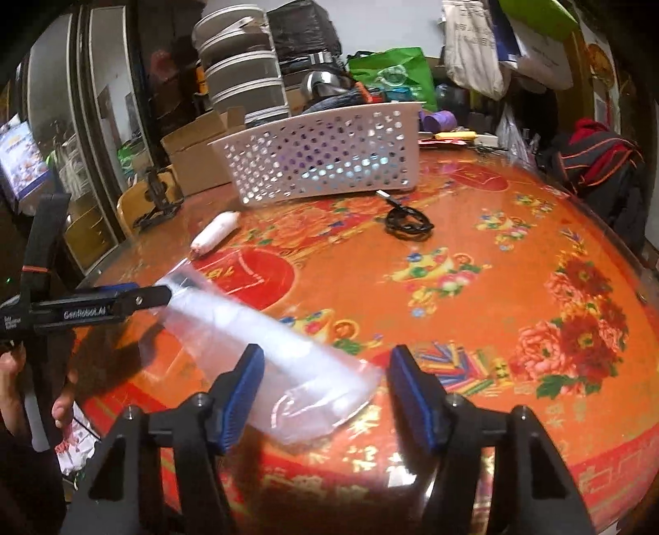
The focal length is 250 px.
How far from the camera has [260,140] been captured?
0.927 feet

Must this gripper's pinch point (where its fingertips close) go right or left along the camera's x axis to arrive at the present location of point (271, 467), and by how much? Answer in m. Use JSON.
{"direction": "left", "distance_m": 0.028}

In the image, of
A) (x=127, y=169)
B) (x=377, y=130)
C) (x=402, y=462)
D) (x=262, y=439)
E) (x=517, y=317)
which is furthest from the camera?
(x=127, y=169)

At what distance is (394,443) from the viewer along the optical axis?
0.319 ft

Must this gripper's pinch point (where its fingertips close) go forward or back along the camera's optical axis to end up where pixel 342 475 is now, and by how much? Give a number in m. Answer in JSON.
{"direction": "back", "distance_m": 0.039}

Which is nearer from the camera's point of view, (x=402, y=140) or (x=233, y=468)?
(x=233, y=468)

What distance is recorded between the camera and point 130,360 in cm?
16.7

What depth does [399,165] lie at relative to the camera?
0.924 ft

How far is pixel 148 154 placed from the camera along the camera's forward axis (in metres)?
0.801

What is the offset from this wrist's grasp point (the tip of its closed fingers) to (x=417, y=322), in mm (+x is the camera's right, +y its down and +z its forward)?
(56, -11, 22)

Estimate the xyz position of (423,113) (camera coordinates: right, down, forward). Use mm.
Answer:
(276, -479, 561)

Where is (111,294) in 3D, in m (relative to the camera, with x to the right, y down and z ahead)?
(-0.149, 0.008, 0.128)

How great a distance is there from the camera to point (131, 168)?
138.4 cm

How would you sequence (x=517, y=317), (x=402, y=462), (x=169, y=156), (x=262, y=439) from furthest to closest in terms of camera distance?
(x=169, y=156) → (x=517, y=317) → (x=262, y=439) → (x=402, y=462)

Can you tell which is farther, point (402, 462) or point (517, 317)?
point (517, 317)

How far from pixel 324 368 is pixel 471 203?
269mm

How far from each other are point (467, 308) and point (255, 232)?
249 mm

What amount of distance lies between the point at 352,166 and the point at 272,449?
0.994 feet

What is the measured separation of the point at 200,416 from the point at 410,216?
259mm

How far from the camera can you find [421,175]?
1.197 ft

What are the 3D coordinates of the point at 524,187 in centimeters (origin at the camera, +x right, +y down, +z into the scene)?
(31.8, -15.4, 29.2)

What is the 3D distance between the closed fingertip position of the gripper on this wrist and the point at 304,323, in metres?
0.044

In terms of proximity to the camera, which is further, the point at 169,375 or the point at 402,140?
the point at 402,140

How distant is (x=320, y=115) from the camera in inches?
9.74

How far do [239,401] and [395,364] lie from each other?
0.231ft

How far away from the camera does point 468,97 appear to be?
0.800 meters

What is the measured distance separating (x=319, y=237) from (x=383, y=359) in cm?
15.7
